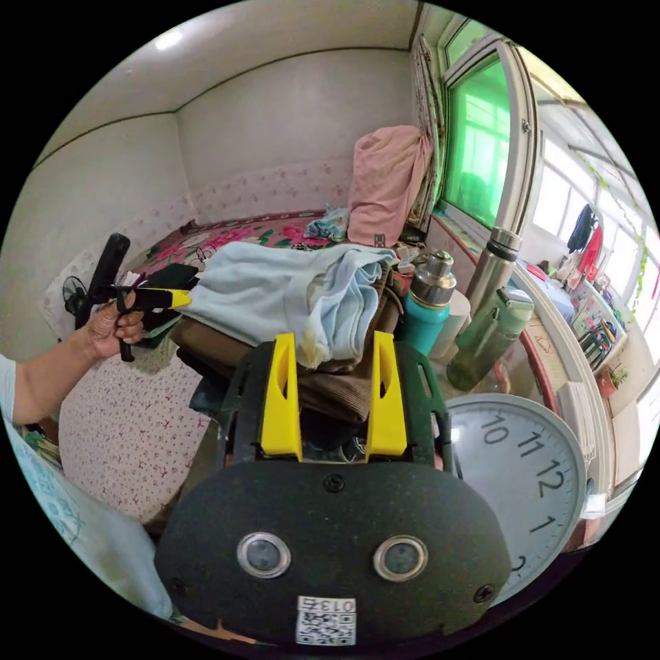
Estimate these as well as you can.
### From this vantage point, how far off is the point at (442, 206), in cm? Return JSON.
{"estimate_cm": 114.5}

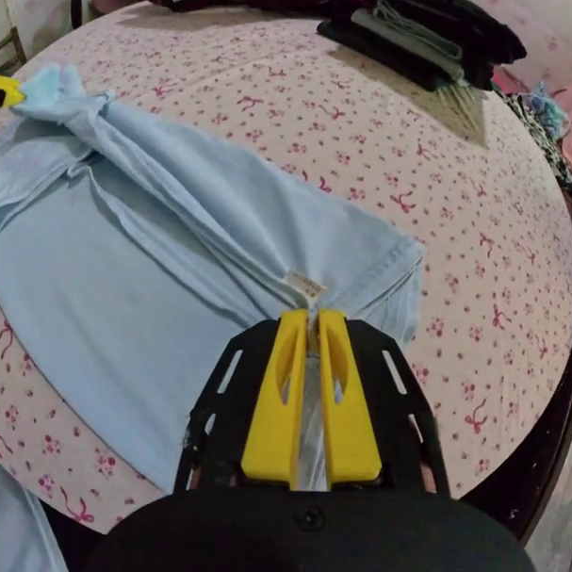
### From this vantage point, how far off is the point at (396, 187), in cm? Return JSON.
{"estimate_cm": 22.8}

